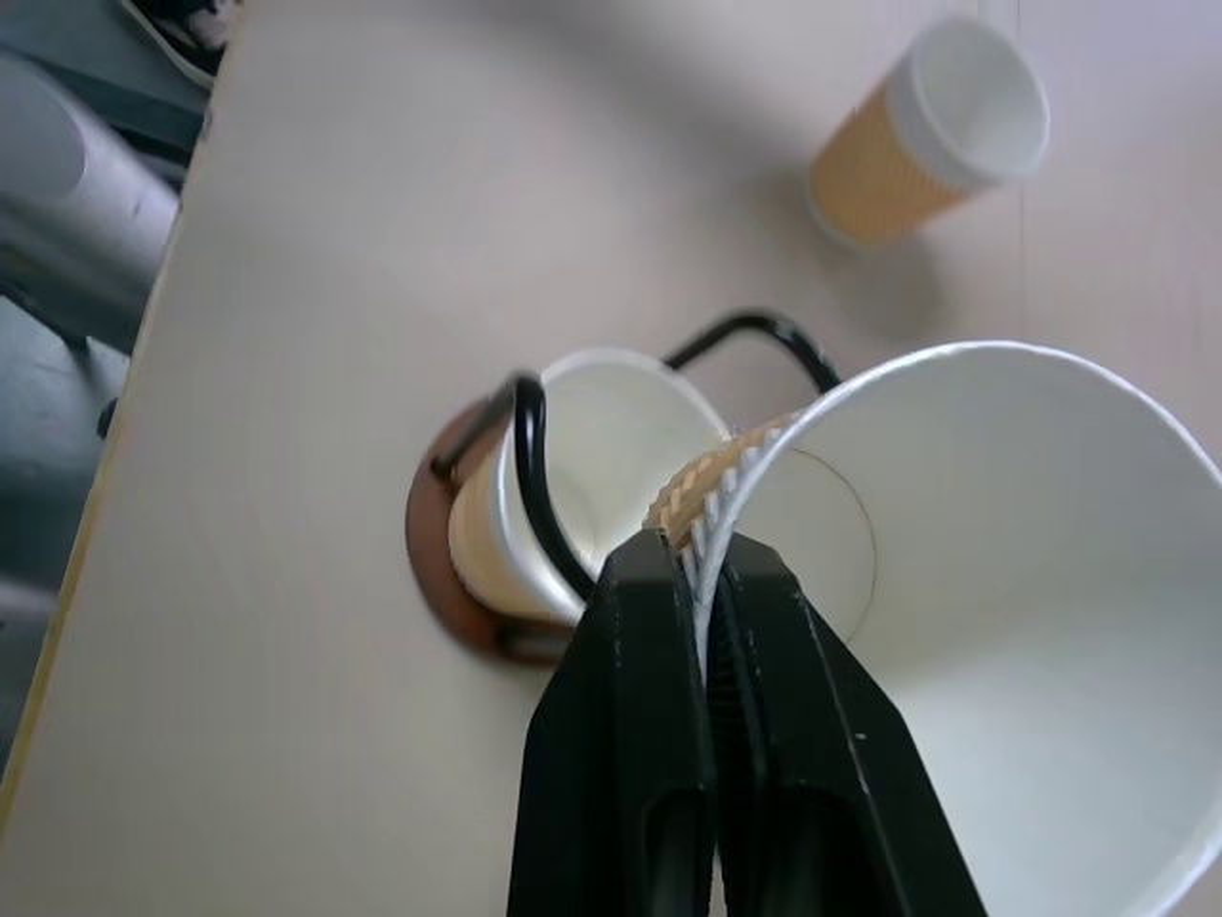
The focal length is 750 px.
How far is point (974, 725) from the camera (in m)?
0.12
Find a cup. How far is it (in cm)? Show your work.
Pixel: (951, 125)
Opposite edges: (872, 96), (980, 190)
Size in the image = sqrt((980 - 872)^2 + (190 - 96)^2) = 143 px
Physical size: about 5.9 cm
Depth = focal length * physical size / size in the image = 750 * 5.9 / 143 = 30.9 cm
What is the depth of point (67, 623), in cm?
22.1
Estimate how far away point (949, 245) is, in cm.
38.7
